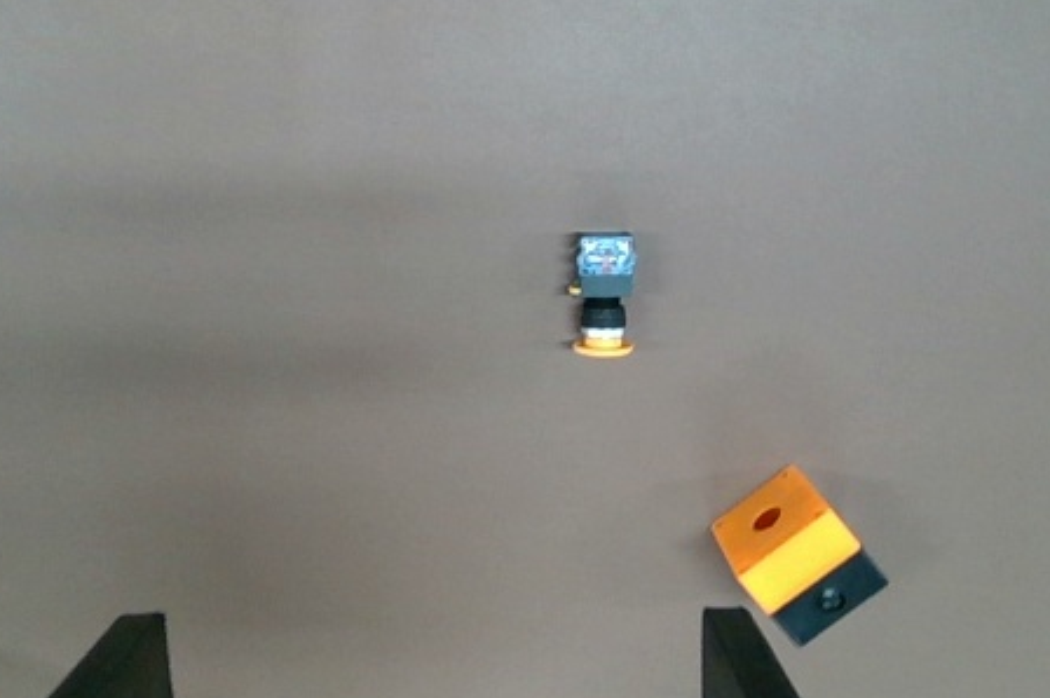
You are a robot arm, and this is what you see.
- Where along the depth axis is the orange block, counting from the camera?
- Looks like 55.7 cm.
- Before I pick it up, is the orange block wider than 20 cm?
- No
